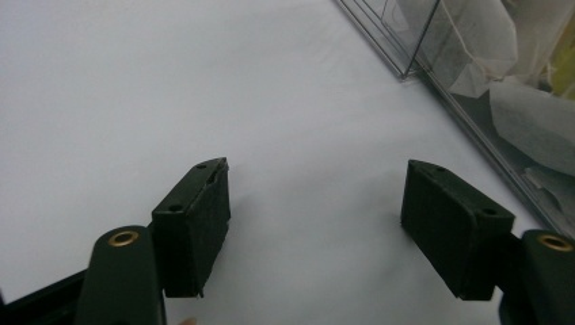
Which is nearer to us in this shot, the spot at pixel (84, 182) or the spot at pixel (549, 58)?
the spot at pixel (549, 58)
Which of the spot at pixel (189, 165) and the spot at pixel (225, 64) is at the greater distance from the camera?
the spot at pixel (225, 64)
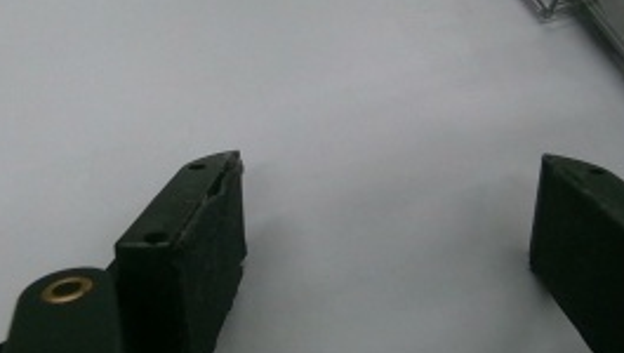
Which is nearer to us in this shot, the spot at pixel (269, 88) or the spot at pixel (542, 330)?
the spot at pixel (542, 330)
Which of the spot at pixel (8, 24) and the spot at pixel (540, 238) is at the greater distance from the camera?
the spot at pixel (8, 24)
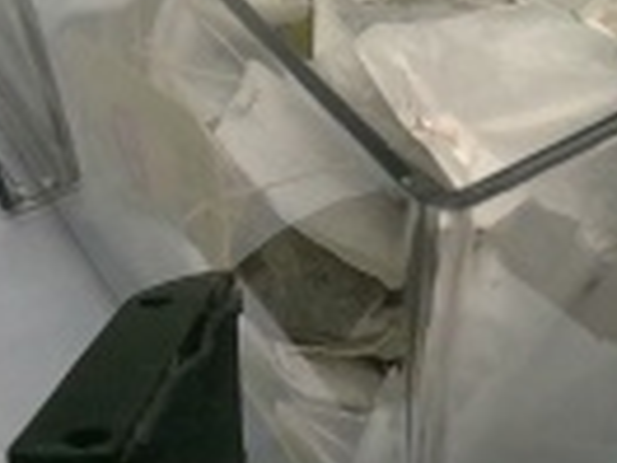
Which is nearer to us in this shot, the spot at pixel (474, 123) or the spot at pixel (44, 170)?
the spot at pixel (474, 123)
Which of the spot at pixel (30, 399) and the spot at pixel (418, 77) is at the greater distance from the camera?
the spot at pixel (30, 399)
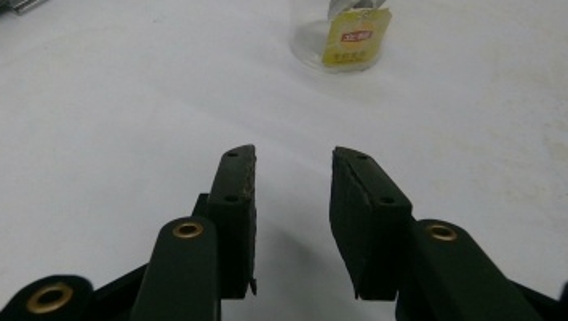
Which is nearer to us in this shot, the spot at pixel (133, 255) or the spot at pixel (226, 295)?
the spot at pixel (226, 295)
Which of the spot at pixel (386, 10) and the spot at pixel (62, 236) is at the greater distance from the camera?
the spot at pixel (386, 10)
